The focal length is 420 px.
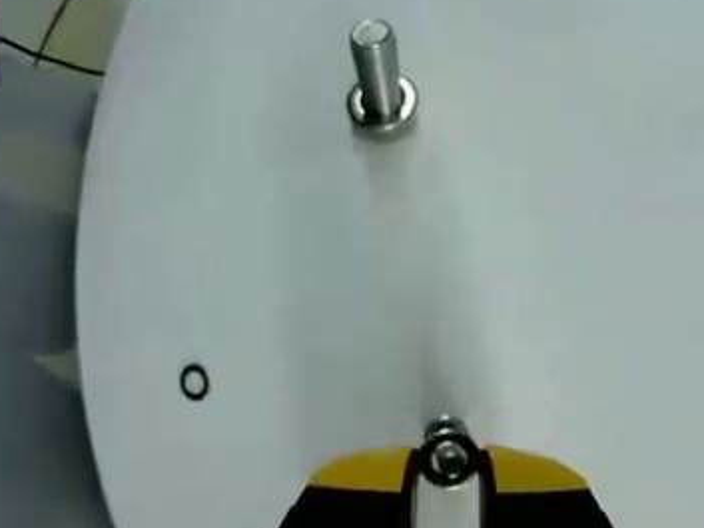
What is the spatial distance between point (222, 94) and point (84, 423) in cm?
22.1

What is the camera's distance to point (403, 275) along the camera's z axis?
0.20m

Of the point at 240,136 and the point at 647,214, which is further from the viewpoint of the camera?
the point at 240,136

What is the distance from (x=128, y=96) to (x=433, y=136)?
8.76 inches

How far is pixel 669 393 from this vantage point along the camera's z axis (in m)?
0.16

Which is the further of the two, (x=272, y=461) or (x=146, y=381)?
(x=146, y=381)

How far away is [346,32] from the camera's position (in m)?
0.24

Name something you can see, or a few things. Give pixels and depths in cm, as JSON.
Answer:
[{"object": "loose washer", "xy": [194, 381], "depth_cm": 20.3}, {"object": "small round washer", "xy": [447, 455], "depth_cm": 11.6}, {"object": "large bolt", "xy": [377, 78], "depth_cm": 17.3}]

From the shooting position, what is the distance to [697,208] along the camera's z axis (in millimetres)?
175

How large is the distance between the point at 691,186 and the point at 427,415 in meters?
0.19

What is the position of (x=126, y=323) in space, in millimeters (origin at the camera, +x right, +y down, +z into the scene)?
(-132, 33, 219)

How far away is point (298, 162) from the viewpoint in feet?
0.72

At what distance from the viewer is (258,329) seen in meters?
0.20

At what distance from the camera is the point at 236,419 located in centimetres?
19.5

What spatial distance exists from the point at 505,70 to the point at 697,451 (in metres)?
0.24

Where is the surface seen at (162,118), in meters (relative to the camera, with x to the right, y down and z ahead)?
(-0.128, -0.094, 0.249)

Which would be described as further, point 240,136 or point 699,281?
point 240,136

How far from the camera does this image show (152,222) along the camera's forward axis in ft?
0.76
